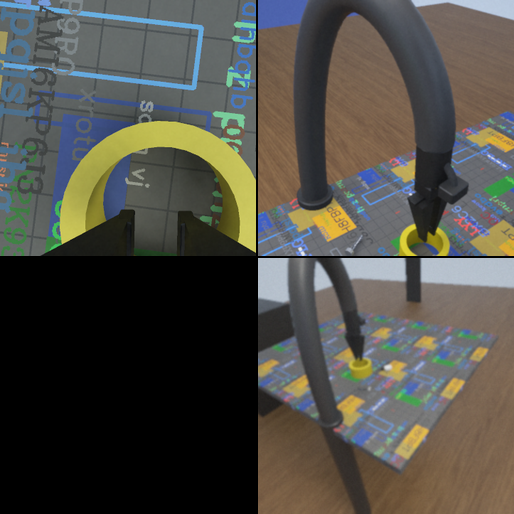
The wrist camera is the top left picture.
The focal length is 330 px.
At what distance from the camera does pixel (193, 50) appear? In mm, please.
Approximately 208 mm.
how far away is pixel (210, 182) from the camera in this shot
In mm, please.
Close to 206 mm.
Depth reading at pixel (80, 9)? In mm, please.
Close to 216 mm.
What's the z-distance of pixel (73, 76) from the camera? In mm, please.
Roughly 216 mm from the viewpoint.
